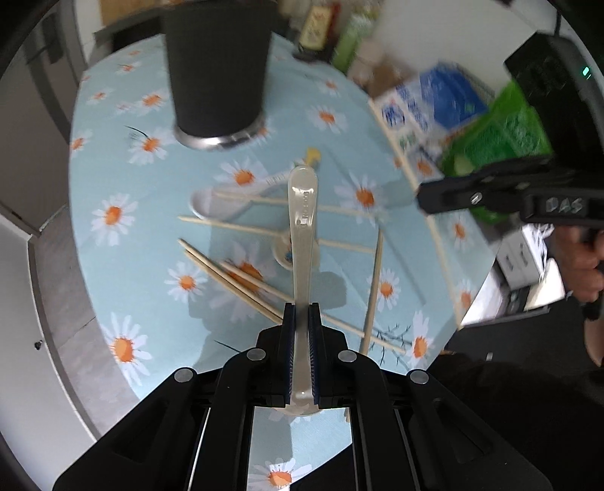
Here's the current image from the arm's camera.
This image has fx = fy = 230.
the surface at (452, 173) depth (from camera): 30.6 centimetres
depth reading for the surface at (253, 177): 23.8 centimetres
real distance the surface at (452, 173) to the surface at (393, 337): 27.5 centimetres
